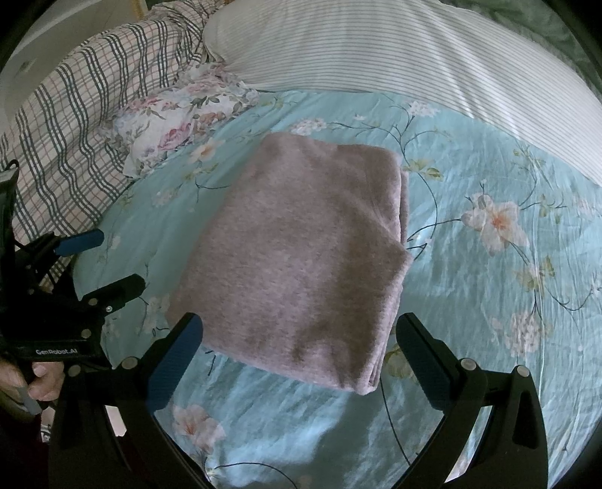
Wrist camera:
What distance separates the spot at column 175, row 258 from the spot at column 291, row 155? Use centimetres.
That's roughly 21.7 centimetres.

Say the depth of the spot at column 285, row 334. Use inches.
6.8 inches from the camera.

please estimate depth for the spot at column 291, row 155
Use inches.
That's 12.1 inches.

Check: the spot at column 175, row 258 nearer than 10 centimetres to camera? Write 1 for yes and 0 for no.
0

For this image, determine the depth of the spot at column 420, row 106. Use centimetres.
Somewhere near 36.6 centimetres.

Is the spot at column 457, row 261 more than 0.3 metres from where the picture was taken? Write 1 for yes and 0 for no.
0

